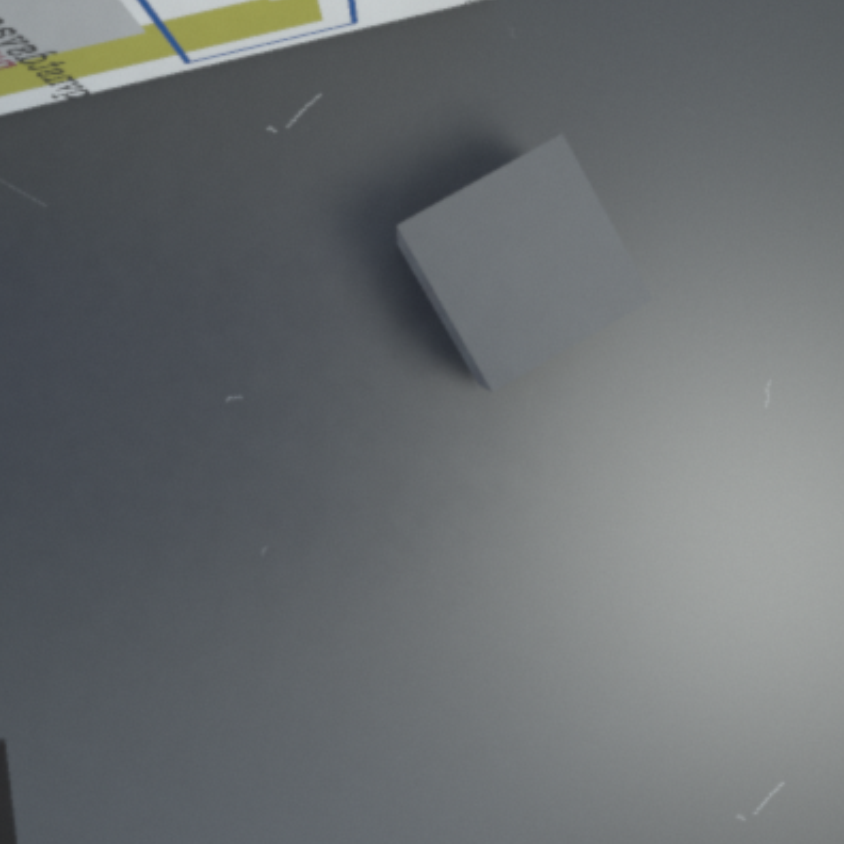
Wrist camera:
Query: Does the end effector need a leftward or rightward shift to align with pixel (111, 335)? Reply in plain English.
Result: To center on pixel (111, 335), the arm must translate left.
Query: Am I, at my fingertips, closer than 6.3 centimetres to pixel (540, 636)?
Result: no
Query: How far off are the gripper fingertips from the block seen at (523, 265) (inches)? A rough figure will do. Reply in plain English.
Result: The Euclidean distance from the gripper fingertips to the block seen at (523, 265) is 5 inches.
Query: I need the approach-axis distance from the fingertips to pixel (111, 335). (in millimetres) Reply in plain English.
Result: The axial distance from the jaws to pixel (111, 335) is 135 millimetres.
